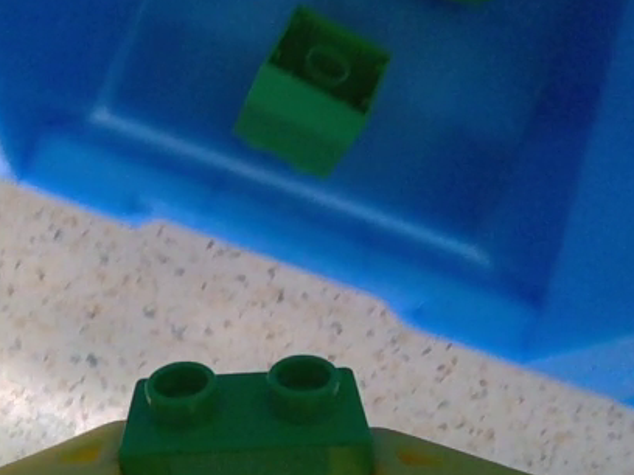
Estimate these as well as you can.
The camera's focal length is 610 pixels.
1. Grasp planning: width of the dark green lego located at (308, 107)?
1.2 in
